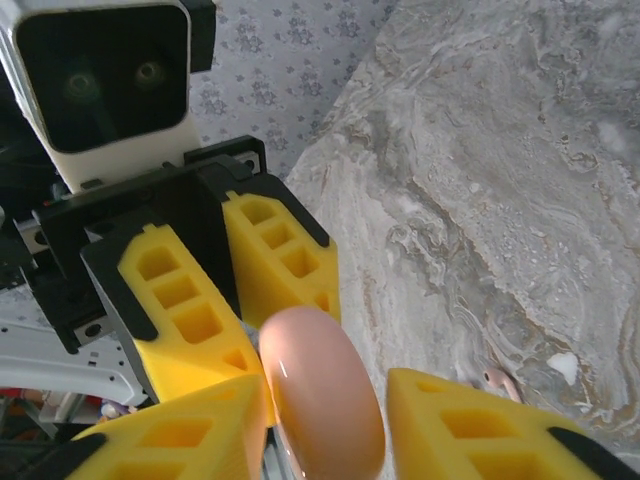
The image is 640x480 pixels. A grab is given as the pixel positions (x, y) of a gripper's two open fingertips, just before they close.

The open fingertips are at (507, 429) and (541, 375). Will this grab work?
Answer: No

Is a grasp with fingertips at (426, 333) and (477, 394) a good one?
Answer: No

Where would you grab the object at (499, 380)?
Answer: [[492, 416], [505, 346]]

